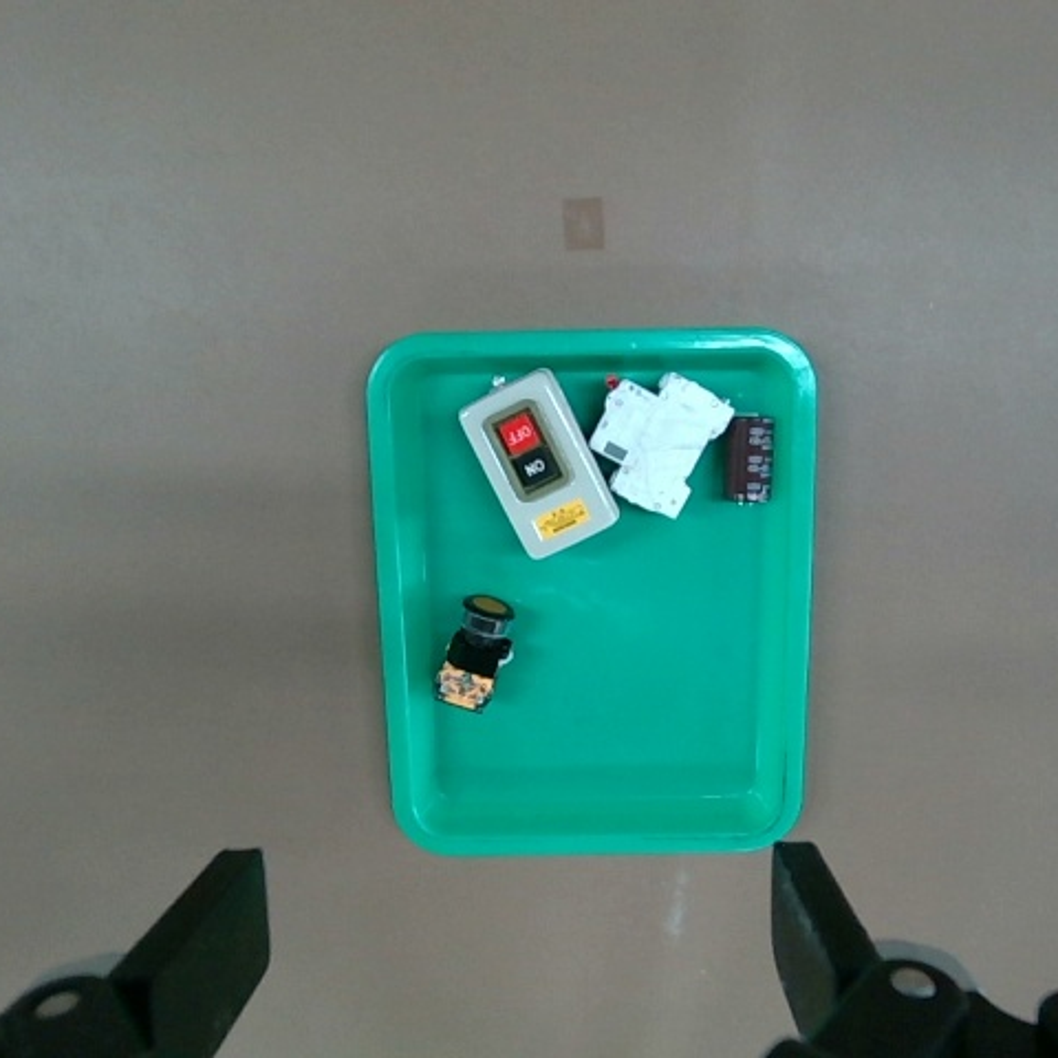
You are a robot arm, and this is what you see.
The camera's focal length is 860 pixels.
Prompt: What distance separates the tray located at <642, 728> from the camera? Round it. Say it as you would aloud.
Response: Fifty-seven centimetres.

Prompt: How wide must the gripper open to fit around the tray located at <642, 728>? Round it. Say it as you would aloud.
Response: Twenty-six centimetres.

